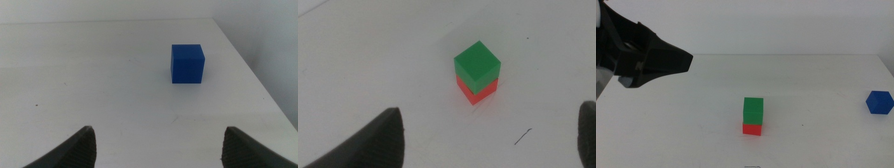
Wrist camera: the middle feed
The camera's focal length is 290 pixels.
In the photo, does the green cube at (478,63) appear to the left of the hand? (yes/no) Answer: Yes.
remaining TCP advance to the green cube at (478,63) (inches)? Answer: Around 11.1 in forward.
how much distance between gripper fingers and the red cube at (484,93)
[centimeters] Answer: Approximately 35.7 cm.
